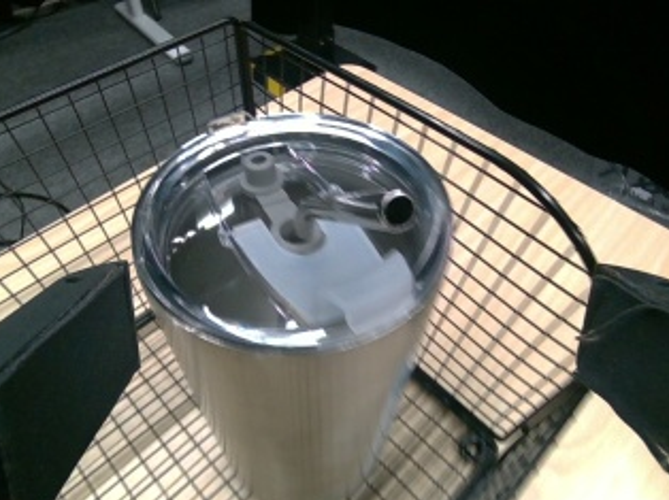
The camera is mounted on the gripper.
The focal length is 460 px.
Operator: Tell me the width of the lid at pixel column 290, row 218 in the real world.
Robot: 3.3 in.
